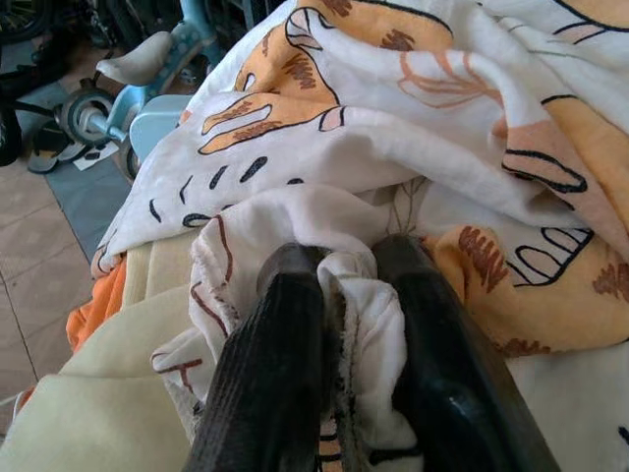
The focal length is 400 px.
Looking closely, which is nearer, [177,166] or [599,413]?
[599,413]

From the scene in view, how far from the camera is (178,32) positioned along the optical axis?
3.425 ft

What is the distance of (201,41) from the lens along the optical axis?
109.2cm

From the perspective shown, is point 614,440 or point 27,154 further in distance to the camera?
point 27,154

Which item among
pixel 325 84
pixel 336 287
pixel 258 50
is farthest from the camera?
pixel 258 50

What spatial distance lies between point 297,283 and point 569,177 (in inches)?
2.32

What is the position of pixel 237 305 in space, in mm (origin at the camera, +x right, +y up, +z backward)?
(-16, -15, -82)

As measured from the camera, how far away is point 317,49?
11.5 cm

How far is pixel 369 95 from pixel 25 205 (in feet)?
4.079

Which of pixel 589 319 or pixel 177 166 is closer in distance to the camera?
pixel 589 319

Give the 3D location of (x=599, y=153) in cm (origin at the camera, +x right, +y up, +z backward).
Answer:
(5.9, 1.6, -8.3)

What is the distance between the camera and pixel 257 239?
0.088m

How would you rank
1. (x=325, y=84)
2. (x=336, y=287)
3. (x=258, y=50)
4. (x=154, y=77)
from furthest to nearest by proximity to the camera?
(x=154, y=77), (x=258, y=50), (x=325, y=84), (x=336, y=287)

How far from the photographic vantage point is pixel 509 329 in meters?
0.082

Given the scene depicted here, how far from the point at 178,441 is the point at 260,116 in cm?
8.9

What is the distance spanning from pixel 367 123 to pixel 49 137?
1335 mm

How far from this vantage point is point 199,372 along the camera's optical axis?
7.9cm

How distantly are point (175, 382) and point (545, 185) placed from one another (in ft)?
0.279

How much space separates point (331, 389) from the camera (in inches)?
2.47

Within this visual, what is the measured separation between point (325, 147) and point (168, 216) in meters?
0.055

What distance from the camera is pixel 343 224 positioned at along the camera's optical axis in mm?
87

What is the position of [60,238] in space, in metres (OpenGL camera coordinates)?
(-0.642, -0.018, -0.997)

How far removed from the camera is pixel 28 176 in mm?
1120
